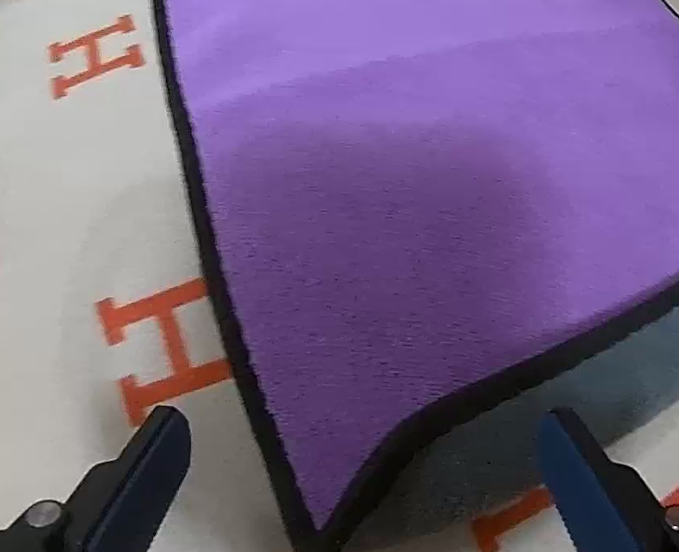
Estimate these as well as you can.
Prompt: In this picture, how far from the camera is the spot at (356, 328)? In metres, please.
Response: 0.154 m

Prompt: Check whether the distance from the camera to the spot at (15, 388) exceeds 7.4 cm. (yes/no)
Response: Yes

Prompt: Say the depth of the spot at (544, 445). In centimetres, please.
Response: 10.7 cm

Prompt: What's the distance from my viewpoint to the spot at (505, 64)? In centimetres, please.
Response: 19.6 cm

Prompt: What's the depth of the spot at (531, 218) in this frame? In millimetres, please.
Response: 169 mm

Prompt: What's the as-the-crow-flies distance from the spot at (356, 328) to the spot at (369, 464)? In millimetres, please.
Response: 48 mm

